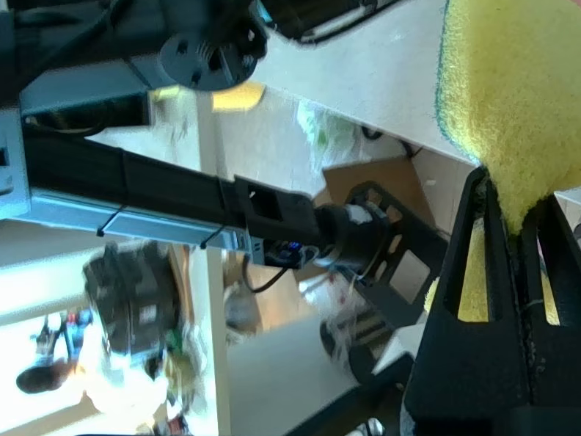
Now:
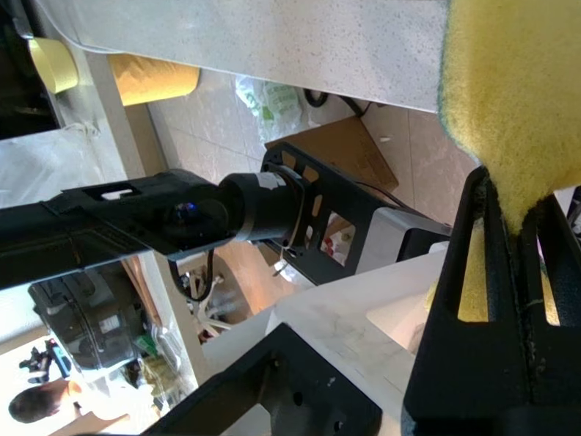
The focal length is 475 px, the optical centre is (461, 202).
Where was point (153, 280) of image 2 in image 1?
[198, 280]
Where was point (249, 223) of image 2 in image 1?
[337, 250]
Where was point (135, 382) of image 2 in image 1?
[153, 374]
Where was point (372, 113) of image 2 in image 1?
[422, 156]
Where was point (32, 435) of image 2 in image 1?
[33, 411]
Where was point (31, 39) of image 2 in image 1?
hidden
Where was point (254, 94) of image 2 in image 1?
[313, 118]
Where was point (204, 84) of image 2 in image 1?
[266, 102]
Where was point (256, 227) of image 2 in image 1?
[341, 255]
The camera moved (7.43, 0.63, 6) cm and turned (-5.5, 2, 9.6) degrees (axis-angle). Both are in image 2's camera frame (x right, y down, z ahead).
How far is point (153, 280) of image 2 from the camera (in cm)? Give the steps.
In image 1: (198, 280)
Lens distortion: small
Without the rotation = (198, 280) rotated by (5.5, -2, -9.6) degrees = (193, 279)
Shift in x = 193 - 153 = 40 px
Pixels from centre = 193 - 461 = -268 px
Depth = (focal length × move right - pixels from centre × move ahead) / shift = (475 × 7.43 - (-268) × 6) / 40 = (3529.25 - (-1608)) / 40 = 5137.25 / 40 = 128.4 cm
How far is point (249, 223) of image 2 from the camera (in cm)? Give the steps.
In image 1: (337, 250)
Lens distortion: small
Without the rotation = (337, 250) rotated by (5.5, -2, -9.6) degrees = (326, 226)
Shift in x = 326 - 249 = 77 px
Pixels from centre = 326 - 461 = -135 px
Depth = (focal length × move right - pixels from centre × move ahead) / shift = (475 × 7.43 - (-135) × 6) / 77 = (3529.25 - (-810)) / 77 = 4339.25 / 77 = 56.4 cm
